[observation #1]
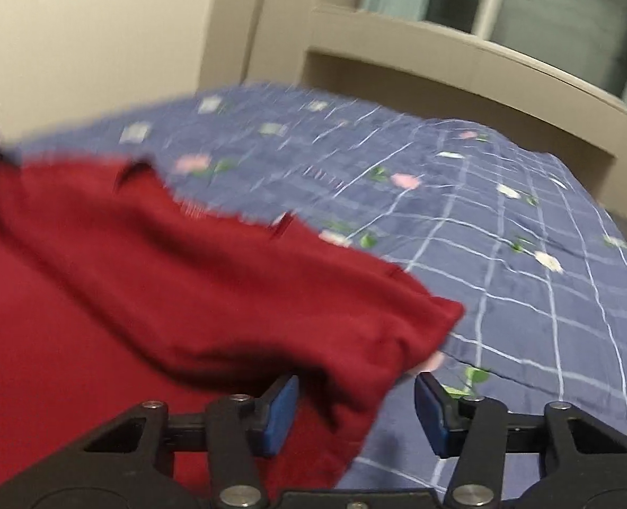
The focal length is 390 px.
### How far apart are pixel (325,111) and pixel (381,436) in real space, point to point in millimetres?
845 mm

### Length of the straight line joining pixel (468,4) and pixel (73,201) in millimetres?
2252 mm

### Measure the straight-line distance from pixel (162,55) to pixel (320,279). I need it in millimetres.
1705 mm

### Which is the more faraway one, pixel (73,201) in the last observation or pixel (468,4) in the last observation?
Pixel (468,4) in the last observation

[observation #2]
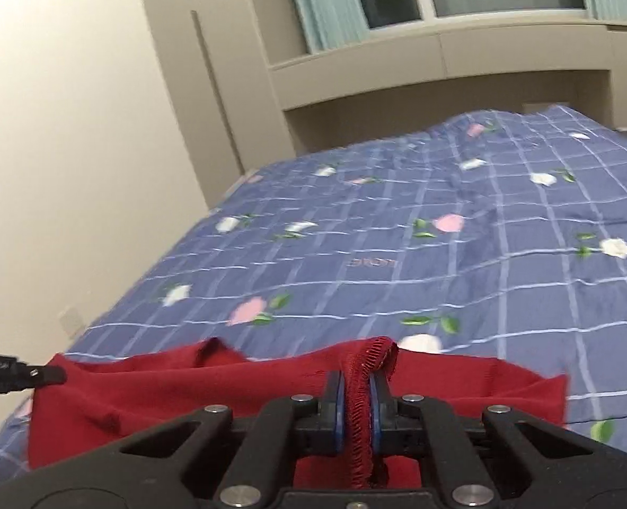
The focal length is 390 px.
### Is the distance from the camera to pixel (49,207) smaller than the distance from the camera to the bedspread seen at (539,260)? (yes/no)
No

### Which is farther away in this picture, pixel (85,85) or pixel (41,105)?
Pixel (85,85)

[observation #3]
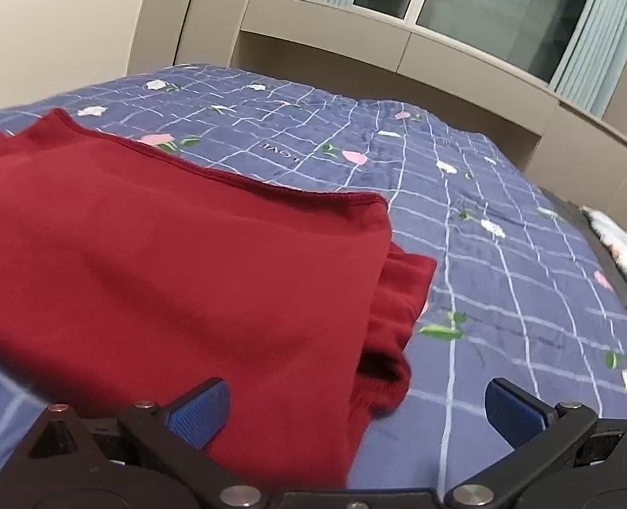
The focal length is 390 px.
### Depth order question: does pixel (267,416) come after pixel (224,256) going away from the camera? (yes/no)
No

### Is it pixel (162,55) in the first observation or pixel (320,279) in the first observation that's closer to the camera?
Pixel (320,279) in the first observation

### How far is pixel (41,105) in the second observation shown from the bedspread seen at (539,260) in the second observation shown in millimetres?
1582 mm

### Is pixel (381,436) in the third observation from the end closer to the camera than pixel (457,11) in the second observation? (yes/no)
Yes

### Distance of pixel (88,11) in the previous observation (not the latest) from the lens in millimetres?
1273 mm

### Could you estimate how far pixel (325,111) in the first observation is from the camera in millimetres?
904 mm

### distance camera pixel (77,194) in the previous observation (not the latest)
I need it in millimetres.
1304 mm

